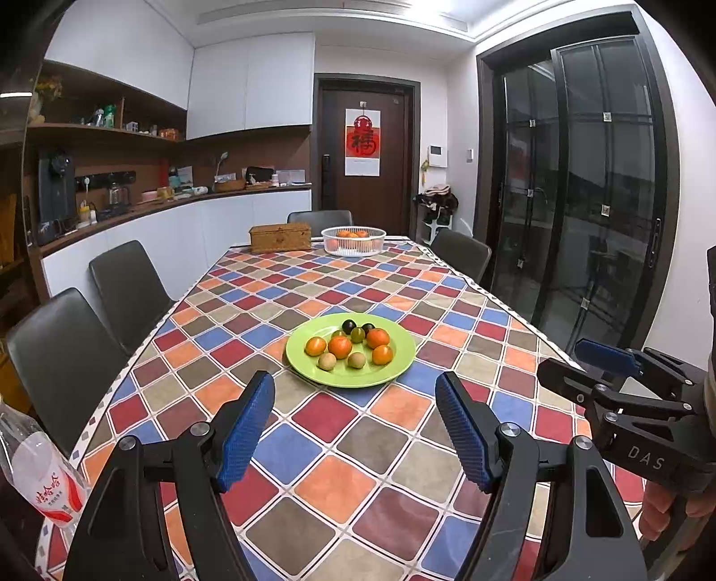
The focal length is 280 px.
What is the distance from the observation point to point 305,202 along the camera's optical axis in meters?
2.007

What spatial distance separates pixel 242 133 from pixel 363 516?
92.37 inches

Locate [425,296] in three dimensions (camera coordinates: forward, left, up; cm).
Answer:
(70.3, -18.2, 1.9)

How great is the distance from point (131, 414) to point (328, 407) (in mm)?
317

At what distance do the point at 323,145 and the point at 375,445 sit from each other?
2528 millimetres

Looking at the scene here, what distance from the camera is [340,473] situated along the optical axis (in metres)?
0.265

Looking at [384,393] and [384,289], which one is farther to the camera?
[384,289]

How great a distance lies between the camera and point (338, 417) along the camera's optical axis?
34.3 centimetres

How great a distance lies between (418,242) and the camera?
2.490 m

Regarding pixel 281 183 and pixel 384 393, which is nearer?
pixel 384 393

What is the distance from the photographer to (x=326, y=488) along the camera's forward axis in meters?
0.245

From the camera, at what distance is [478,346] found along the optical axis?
1.626ft

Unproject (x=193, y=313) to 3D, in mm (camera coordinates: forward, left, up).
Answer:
(595, 398, -23)

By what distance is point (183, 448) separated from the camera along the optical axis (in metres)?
0.067

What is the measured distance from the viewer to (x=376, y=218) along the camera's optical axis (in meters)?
2.596

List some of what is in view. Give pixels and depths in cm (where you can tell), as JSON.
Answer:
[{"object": "plastic bottle", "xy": [40, 469]}, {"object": "wicker box", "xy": [280, 238], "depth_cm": 107.1}, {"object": "white basket", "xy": [352, 241], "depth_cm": 100.8}, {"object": "green plate", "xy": [394, 364], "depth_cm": 42.7}]

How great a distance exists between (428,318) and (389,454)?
0.361 metres

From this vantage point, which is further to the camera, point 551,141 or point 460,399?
point 551,141
